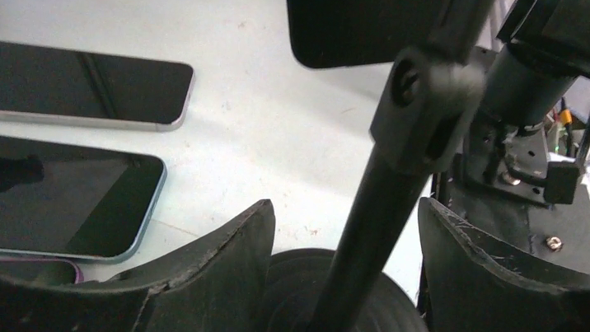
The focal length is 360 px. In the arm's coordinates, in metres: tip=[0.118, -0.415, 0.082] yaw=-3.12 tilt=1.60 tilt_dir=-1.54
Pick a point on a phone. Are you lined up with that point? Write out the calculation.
Phone: at (67, 87)
Where the gripper would land, going straight down: (322, 269)
Gap right in the image: about -0.186 m
Gap up in the image: about 0.119 m
Image right, in the arm's axes = (cos(yaw), sin(yaw)) = (cos(-3.12), sin(-3.12)) = (-1.000, -0.022)
Image up, in the arm's axes = (-sin(yaw), cos(yaw)) = (0.022, -1.000)
Move = gap right * image right + gap up * image up = -0.186 * (-1.000, -0.022) + 0.119 * (0.022, -1.000) = (0.189, -0.115) m
New position = tip + move = (0.118, -0.415) + (0.189, -0.115) = (0.307, -0.530) m
Length of the move = sqrt(0.189^2 + (-0.115)^2) = 0.221 m
Lined up (within 0.02 m)? 0.221 >= 0.02, so no
